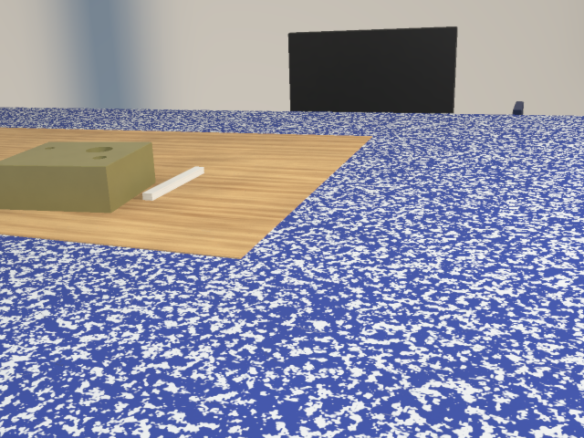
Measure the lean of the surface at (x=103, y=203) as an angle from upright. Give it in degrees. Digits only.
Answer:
0
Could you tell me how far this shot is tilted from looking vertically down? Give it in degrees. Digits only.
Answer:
72
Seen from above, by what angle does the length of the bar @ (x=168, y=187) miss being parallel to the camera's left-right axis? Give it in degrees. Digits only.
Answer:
70
